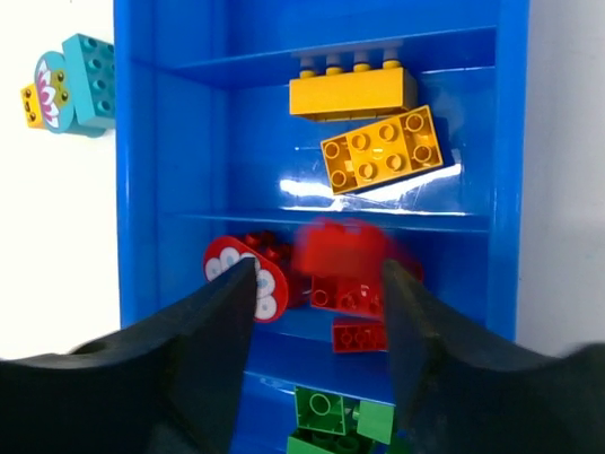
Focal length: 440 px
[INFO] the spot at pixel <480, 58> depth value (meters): 0.21
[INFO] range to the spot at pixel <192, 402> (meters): 0.09
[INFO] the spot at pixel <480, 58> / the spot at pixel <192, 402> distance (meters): 0.20
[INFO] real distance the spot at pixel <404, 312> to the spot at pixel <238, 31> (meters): 0.25
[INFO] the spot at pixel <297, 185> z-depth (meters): 0.28
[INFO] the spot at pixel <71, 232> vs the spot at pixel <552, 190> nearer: spot at pixel <552, 190>
